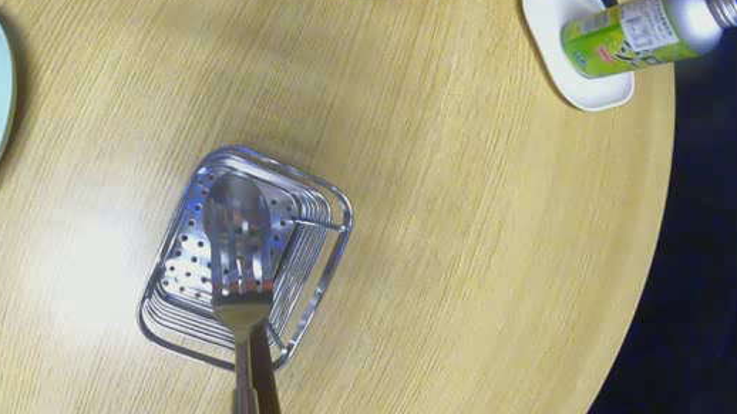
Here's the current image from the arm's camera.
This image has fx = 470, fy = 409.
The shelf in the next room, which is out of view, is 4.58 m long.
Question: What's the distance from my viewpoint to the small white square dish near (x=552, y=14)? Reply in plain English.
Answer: Estimated at 375 mm.

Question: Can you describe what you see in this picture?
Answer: A fork and a spoon are at a metal wire basket on a round wooden table, with a green and silver container on a white dish near the edge and part of a pale green item at the left.

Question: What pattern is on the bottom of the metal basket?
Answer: Small round holes

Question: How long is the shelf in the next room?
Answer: 4.58 m

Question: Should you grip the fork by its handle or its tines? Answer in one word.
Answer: Handle

